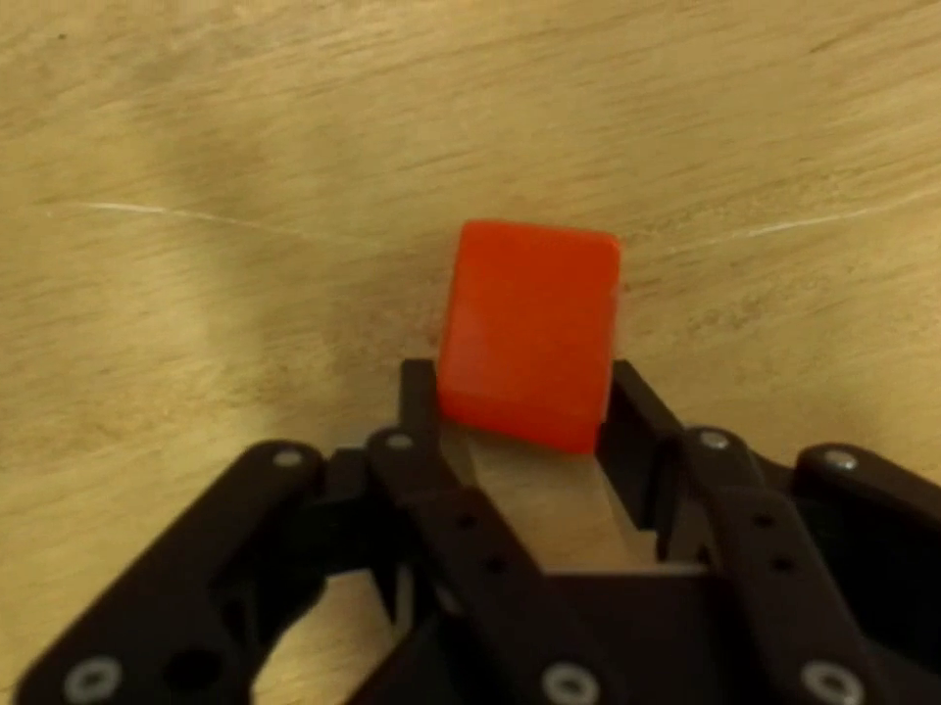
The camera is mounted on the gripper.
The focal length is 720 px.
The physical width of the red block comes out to 3.3 centimeters.
